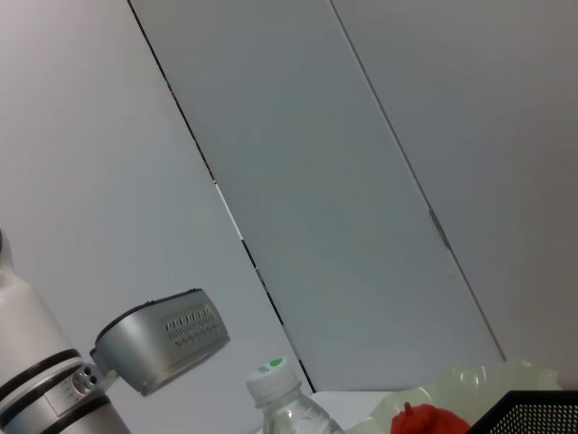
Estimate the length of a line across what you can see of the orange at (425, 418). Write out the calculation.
Real size ≈ 5.6 cm
Edges: (393, 418), (461, 418)
Size in pixels = 461 − 393 = 68 px
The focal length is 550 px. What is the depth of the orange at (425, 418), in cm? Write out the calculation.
Distance from the camera = focal length × real size / size in pixels = 550 × 5.6 / 68 = 45.3 cm
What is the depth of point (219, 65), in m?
0.79
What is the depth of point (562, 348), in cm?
53.4
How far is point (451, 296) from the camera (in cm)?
61.4
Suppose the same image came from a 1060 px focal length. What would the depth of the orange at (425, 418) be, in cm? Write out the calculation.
Distance from the camera = focal length × real size / size in pixels = 1060 × 5.6 / 68 = 87.3 cm
